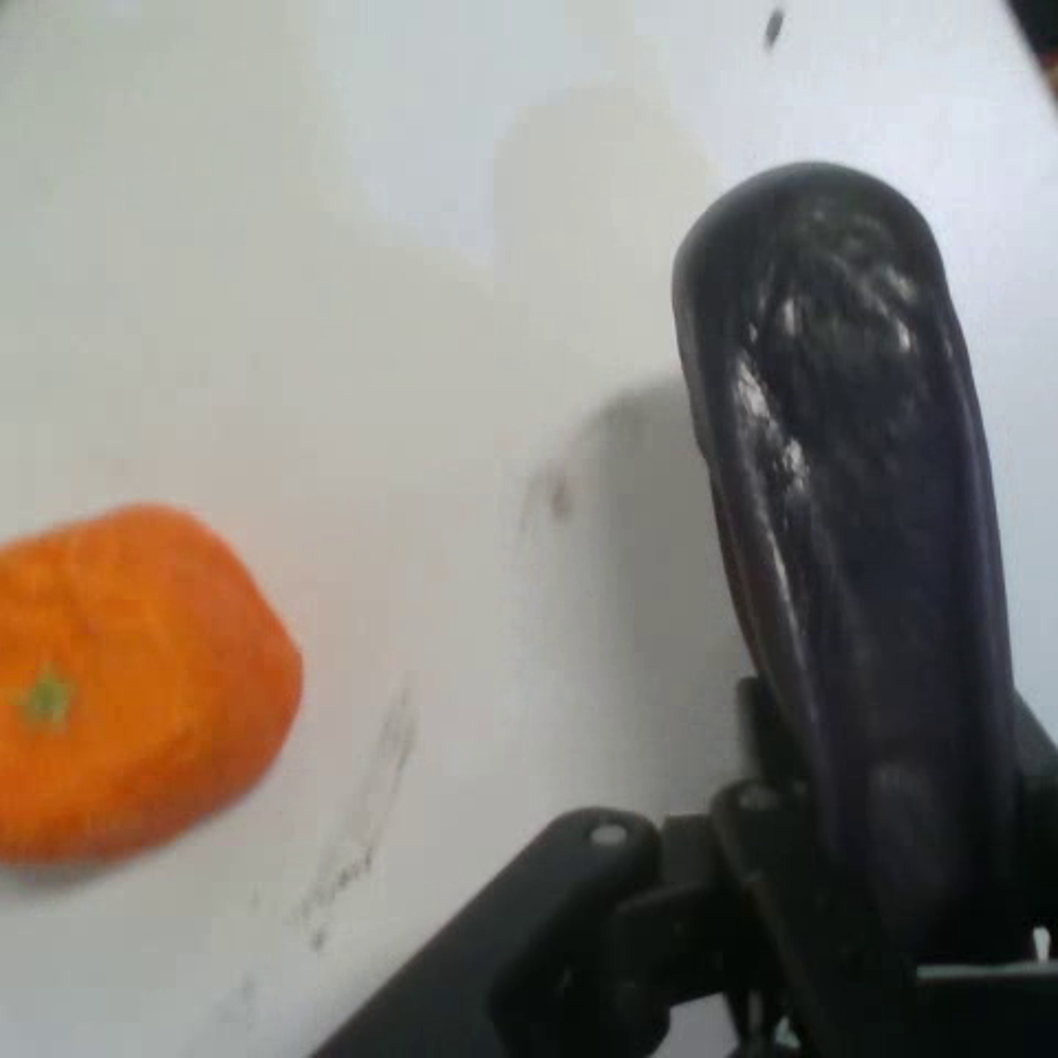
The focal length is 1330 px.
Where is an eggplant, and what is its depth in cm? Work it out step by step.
Pixel: (856, 552)
Edges: (786, 166), (937, 924)
Size in pixels = sqrt((937 - 786)**2 + (924 - 166)**2) = 773 px
Real size ~ 9.3 cm
Depth = focal length * real size / size in pixels = 1330 * 9.3 / 773 = 16.0 cm
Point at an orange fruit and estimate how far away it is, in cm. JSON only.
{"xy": [102, 682], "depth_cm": 20.4}
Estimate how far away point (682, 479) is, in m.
0.26
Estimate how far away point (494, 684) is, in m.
0.25
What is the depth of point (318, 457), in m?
0.25
